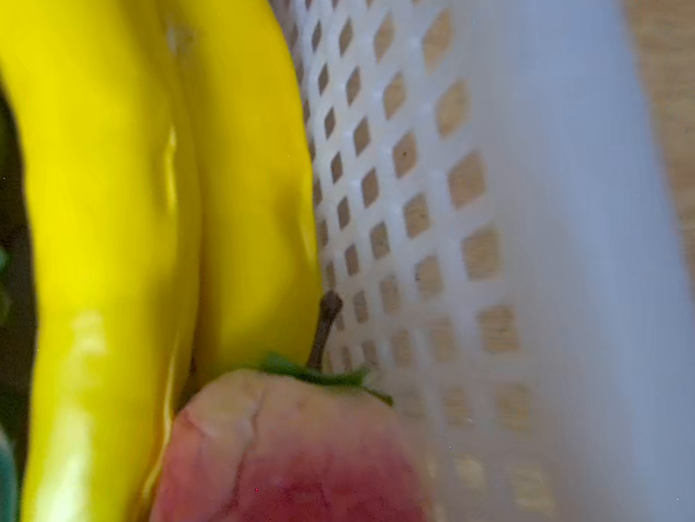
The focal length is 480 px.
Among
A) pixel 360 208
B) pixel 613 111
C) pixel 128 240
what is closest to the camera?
pixel 613 111

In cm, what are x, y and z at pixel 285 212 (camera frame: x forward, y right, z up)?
(11.3, -1.5, 1.0)

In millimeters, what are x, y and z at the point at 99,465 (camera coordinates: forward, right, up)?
(77, -44, -34)

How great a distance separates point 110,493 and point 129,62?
7.3 centimetres

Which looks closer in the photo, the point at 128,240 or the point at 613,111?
the point at 613,111

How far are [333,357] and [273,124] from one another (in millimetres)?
55

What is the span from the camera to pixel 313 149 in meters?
0.124

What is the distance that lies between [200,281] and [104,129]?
34 millimetres

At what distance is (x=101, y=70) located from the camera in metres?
0.082

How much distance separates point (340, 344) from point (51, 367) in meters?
0.066

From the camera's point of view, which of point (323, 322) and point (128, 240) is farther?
point (323, 322)

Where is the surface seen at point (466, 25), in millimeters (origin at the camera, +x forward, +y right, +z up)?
(70, 15, 28)

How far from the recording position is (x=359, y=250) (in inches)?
4.18

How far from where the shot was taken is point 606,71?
62 millimetres

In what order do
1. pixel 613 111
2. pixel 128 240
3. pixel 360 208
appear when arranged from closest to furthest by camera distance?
pixel 613 111, pixel 128 240, pixel 360 208

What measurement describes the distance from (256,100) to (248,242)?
3.1 cm

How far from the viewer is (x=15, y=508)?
0.080m

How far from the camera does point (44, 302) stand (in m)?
0.078

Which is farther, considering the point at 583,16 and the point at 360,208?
the point at 360,208

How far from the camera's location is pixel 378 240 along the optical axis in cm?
9.9

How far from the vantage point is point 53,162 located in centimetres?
7.7

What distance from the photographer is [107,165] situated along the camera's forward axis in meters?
0.080

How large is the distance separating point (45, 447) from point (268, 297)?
5.3 cm
